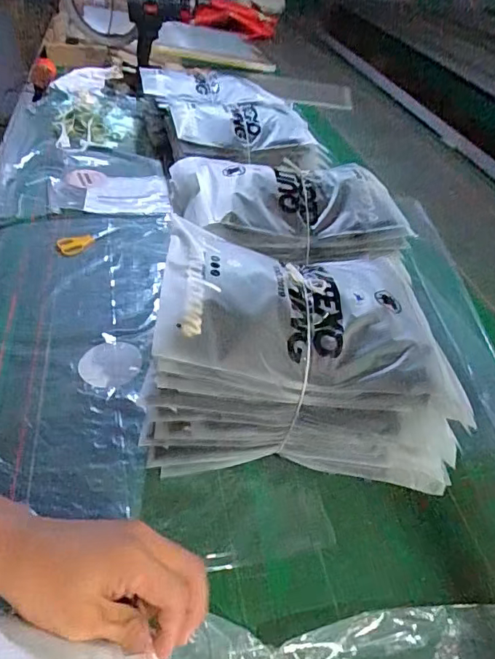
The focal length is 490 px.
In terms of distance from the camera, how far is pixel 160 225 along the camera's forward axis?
1.044 meters

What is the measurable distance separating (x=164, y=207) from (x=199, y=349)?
2.286 ft

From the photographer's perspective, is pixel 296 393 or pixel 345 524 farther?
pixel 345 524

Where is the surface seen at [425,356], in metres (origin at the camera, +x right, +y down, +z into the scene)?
(0.190, 0.028, 0.525)

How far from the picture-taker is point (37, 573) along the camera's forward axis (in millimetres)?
287

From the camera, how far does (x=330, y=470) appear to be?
588mm

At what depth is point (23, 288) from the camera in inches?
33.60

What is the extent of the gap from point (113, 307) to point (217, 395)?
0.391m

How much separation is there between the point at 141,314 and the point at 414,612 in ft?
1.823

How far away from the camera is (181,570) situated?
310 mm

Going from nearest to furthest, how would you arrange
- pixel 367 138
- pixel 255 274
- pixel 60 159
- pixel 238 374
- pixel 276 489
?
pixel 238 374 < pixel 255 274 < pixel 276 489 < pixel 60 159 < pixel 367 138

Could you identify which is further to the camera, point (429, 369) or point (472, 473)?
point (472, 473)

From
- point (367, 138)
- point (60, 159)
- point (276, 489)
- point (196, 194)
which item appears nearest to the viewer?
point (276, 489)

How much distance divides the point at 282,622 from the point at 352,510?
0.512 feet

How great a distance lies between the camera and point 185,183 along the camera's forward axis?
85.8 centimetres

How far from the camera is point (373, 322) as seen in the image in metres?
0.546

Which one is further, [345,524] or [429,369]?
[345,524]

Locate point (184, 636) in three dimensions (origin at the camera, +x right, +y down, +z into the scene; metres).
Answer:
(-0.040, 0.197, 0.314)

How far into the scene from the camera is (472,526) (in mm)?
587

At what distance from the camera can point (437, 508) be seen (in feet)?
1.957

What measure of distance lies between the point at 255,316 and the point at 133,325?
13.43 inches

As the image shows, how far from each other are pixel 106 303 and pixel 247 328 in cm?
41.0

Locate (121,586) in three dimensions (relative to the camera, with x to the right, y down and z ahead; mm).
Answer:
(-74, 152, 289)
